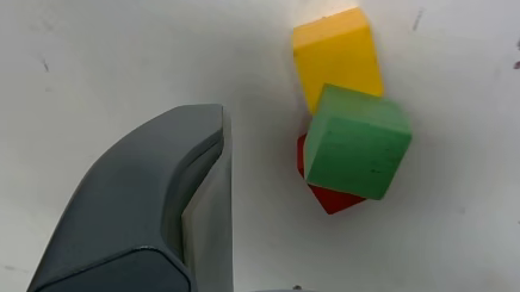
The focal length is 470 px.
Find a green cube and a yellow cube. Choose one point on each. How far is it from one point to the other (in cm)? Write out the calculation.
Green cube: pixel (358, 137), depth ~ 22.2 cm
Yellow cube: pixel (334, 51), depth ~ 24.2 cm
Offset in the image plane ~ 4.6 cm
Depth offset = 24.2 - 22.2 = 2.0 cm
Distance = sqrt(offset in the image plane**2 + depth offset**2) = sqrt(4.6**2 + 2.0**2) = 5.0 cm
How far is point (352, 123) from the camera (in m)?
0.219
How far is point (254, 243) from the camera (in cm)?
35.8
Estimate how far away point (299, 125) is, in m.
0.301
